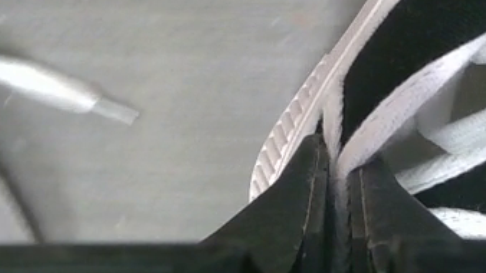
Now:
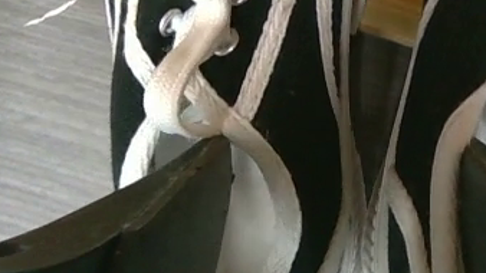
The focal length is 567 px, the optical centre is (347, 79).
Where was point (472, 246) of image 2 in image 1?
on the gripper
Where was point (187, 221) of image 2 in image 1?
on the gripper
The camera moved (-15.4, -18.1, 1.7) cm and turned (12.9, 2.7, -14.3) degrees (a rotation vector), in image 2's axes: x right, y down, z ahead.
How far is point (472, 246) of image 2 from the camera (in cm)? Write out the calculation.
Match in image 1: it moves with the camera, so can't triangulate
Depth ≈ 12.5 cm
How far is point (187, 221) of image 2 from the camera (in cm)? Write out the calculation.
Match in image 1: it moves with the camera, so can't triangulate
Depth ≈ 11.1 cm
